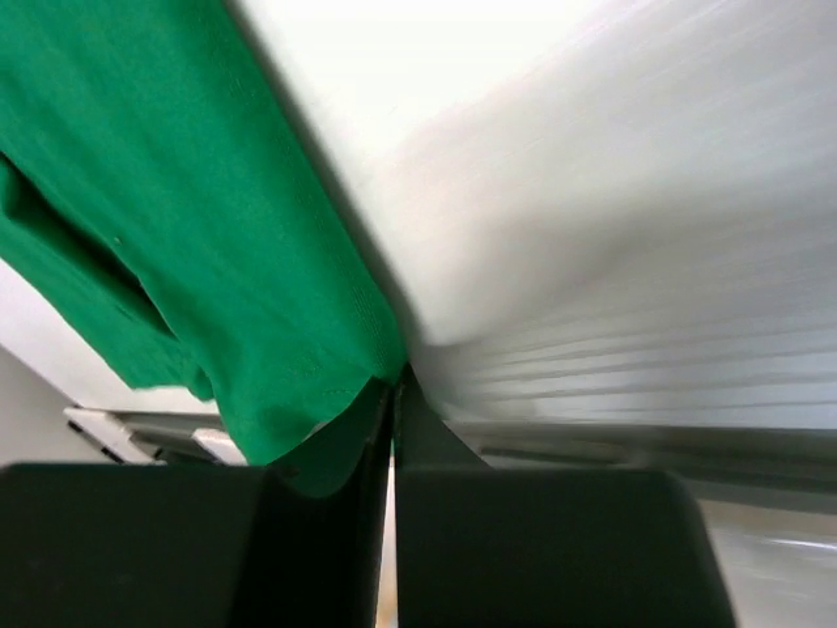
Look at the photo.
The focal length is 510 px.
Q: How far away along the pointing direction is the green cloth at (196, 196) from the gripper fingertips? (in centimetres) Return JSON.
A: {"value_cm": 1.8}
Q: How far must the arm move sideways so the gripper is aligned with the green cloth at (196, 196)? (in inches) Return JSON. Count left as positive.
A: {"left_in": 1.8}
